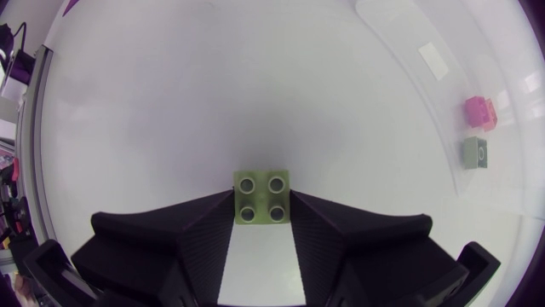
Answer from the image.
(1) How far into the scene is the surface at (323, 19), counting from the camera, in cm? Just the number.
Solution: 14.1
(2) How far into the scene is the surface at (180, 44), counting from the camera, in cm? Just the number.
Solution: 14.0
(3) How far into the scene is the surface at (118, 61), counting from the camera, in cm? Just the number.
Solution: 14.2
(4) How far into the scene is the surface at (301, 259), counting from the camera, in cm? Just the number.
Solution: 7.5
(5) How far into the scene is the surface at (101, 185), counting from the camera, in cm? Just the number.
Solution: 12.6
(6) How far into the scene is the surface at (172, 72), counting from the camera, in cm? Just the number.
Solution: 13.7
